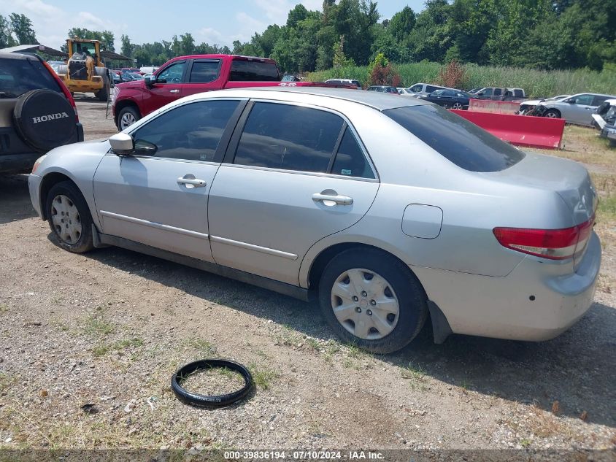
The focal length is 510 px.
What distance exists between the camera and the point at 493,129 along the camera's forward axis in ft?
45.9

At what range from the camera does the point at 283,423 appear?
8.87ft

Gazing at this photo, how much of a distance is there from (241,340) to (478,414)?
1595 mm

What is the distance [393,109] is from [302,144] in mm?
675

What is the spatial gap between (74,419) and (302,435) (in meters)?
1.21

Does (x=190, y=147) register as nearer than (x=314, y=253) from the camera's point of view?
No

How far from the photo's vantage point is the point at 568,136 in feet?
57.9

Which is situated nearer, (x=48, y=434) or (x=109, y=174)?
(x=48, y=434)

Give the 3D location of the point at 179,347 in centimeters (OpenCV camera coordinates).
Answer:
(-86, 78, 338)

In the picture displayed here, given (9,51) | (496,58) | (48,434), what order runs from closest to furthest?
(48,434) < (9,51) < (496,58)

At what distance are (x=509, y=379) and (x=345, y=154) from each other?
1.74 m

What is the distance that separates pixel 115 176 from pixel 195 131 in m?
0.85

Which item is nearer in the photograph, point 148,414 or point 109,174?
point 148,414

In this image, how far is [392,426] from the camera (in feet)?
8.86

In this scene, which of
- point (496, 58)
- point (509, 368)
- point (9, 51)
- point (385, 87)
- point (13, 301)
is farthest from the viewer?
point (496, 58)

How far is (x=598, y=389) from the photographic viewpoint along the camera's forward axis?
3.02 metres

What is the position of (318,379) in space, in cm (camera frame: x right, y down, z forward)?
(6, 91, 308)

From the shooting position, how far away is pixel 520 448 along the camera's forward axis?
2546 millimetres

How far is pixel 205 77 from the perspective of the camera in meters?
10.7

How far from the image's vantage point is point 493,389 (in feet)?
9.90

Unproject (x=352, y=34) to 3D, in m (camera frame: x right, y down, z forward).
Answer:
(6.58, -28.78, 74.13)

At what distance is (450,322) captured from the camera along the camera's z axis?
3.01 meters

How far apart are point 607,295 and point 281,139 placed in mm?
3093
